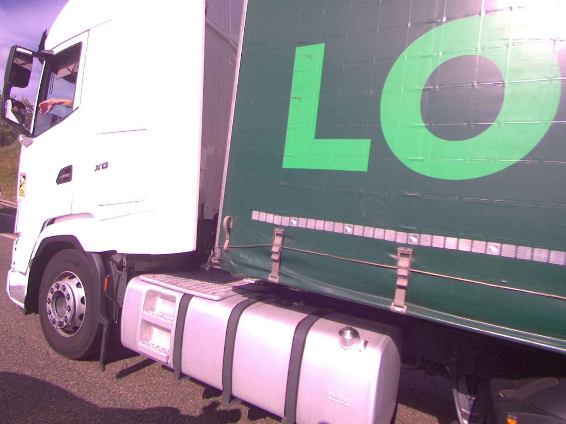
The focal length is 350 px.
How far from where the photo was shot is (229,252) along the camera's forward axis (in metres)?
2.23

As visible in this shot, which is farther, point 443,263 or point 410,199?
point 410,199

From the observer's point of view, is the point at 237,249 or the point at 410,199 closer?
the point at 410,199

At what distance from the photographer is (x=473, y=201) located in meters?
1.52

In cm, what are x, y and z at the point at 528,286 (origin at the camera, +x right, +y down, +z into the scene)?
(100, 29, 147)

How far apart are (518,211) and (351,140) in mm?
820

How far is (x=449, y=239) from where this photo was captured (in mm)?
1599

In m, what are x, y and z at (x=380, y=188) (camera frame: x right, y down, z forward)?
(0.50, -0.12, 1.82)

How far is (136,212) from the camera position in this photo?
2680mm

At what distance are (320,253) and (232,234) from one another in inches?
23.5

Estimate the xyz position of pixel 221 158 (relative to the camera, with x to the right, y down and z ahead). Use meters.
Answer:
(-0.56, -0.46, 3.13)

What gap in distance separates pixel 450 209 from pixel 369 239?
0.39m

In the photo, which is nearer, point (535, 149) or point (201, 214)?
point (535, 149)

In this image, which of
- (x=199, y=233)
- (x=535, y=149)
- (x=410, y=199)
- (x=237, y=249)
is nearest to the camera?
(x=535, y=149)

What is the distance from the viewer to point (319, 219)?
1.92 meters

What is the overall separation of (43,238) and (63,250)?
21cm

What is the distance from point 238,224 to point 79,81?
2.21 m

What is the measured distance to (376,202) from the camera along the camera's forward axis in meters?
1.86

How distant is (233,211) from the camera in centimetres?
220

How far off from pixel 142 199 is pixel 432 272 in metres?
2.08

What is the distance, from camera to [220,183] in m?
3.13

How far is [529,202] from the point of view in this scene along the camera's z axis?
153 cm

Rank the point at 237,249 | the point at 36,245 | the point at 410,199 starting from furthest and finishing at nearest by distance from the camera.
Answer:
the point at 36,245 → the point at 237,249 → the point at 410,199
